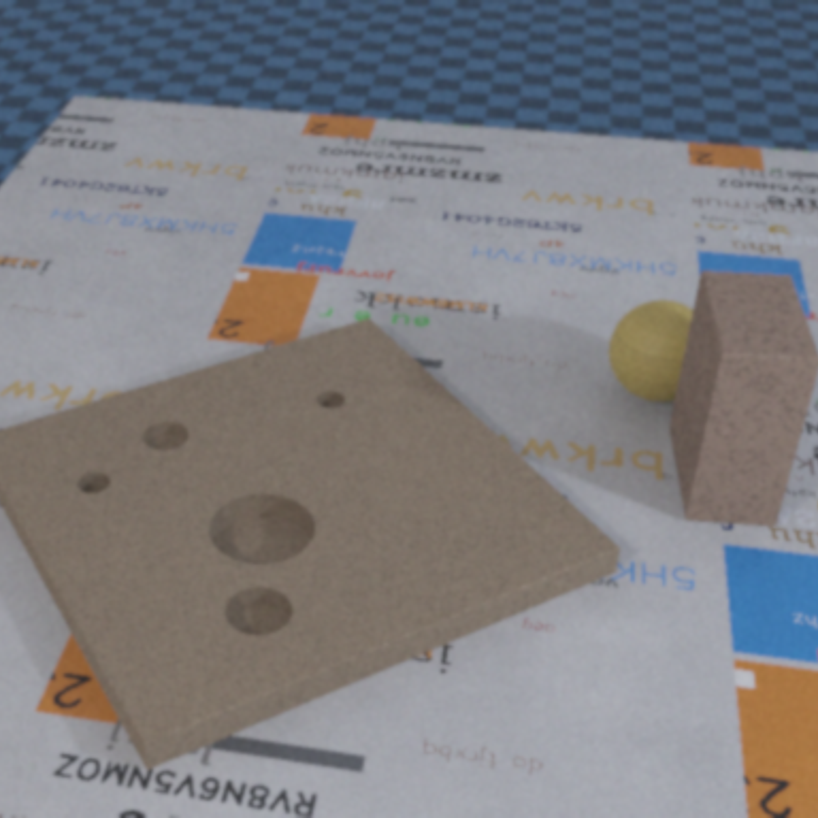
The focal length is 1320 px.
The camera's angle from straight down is 54°.
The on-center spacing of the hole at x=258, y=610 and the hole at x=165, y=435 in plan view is 0.105 m.
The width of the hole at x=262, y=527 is 0.039 m.
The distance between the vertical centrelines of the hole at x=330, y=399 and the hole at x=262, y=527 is 0.083 m.
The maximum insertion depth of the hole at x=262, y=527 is 0.011 m.
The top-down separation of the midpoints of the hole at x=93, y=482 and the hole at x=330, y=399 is 0.105 m.
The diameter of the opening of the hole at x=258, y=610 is 0.023 m.
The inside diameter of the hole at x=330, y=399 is 0.012 m.
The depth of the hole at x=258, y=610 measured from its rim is 0.009 m.
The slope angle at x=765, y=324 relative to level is 0°.
